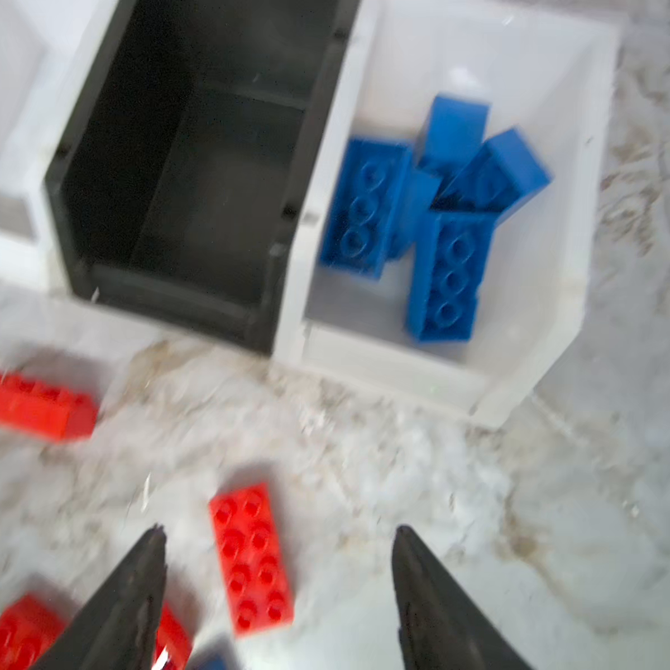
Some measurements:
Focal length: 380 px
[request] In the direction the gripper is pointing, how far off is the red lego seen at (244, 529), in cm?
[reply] 7.3 centimetres
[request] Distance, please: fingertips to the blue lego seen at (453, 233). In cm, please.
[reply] 17.8 centimetres
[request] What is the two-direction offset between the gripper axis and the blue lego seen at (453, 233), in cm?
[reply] Right by 9.7 centimetres; up by 4.0 centimetres
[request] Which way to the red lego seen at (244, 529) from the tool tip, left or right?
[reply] Left
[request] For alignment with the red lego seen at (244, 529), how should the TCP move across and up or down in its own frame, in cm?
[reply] Left by 1.7 centimetres; down by 9.1 centimetres
